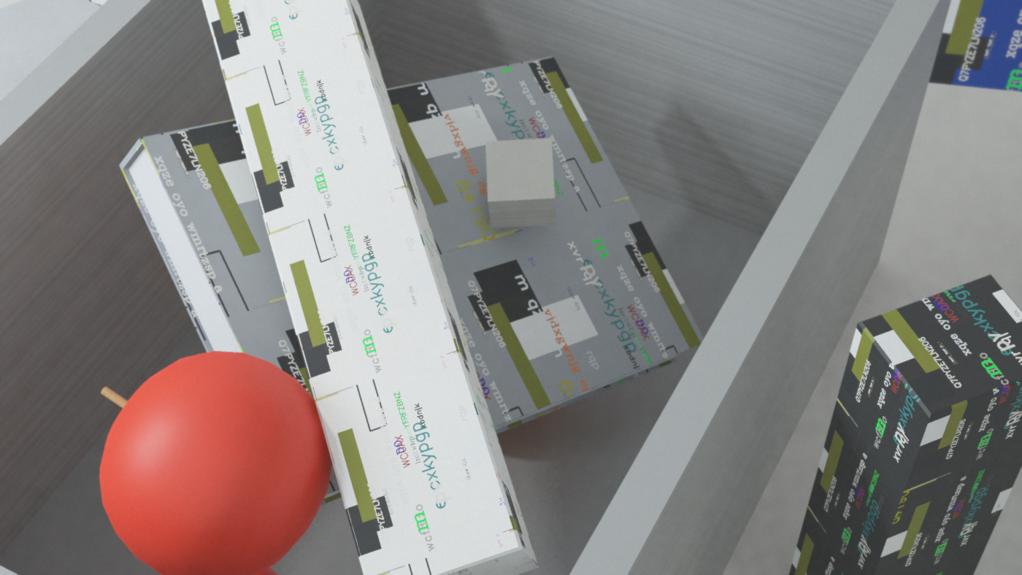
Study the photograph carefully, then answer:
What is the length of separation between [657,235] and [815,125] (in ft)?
0.313

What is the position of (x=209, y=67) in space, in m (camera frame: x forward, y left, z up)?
(0.622, 0.116, 0.085)

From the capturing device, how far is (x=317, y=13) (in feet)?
1.635

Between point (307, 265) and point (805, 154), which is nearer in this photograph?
point (307, 265)

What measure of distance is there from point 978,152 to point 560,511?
0.941 ft

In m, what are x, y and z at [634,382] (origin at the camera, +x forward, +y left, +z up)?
(0.670, -0.051, -0.040)

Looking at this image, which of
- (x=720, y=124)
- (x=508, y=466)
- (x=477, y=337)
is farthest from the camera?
(x=720, y=124)

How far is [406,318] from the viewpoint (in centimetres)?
46.4

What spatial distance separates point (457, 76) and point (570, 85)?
12.1 centimetres

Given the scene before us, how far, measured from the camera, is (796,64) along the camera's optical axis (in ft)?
2.118

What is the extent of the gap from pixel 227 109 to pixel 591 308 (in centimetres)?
17.3

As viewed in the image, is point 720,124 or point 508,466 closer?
point 508,466

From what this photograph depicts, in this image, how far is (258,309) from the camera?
20.11 inches

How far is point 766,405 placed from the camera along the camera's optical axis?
0.551 meters

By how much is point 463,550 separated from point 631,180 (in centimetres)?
33.0

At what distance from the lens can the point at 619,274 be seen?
1.990 ft

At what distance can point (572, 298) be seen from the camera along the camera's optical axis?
58.8 cm

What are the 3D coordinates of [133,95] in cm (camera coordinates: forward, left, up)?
(58.1, 13.6, 6.9)

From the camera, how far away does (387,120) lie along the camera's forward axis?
0.489m

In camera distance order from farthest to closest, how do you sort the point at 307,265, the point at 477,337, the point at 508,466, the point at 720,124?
the point at 720,124 → the point at 508,466 → the point at 477,337 → the point at 307,265

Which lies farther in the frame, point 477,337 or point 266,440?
point 477,337

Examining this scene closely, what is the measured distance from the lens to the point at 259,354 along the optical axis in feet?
1.653

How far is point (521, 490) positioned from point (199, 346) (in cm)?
15.4
